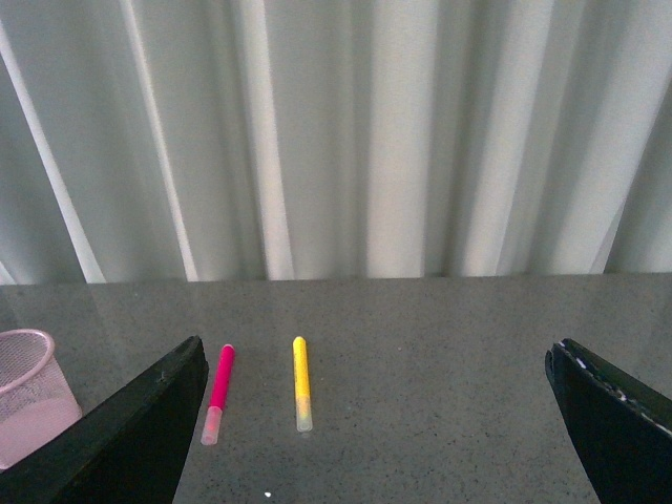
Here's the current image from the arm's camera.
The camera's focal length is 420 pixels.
The TCP must translate sideways to align with the pink pen, by 13 centimeters left.
Depth-wise, along the approach, the pink pen lies in front of the fingers by 23 centimeters.
To aim directly at the pink pen, the end effector must shift, in its own camera frame, down.
